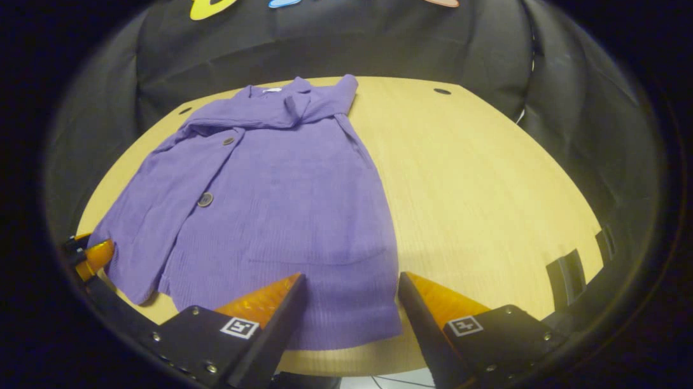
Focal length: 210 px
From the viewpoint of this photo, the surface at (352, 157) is 23.9 cm away.
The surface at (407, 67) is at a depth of 52.8 cm.
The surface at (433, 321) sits 7.6 cm from the camera.
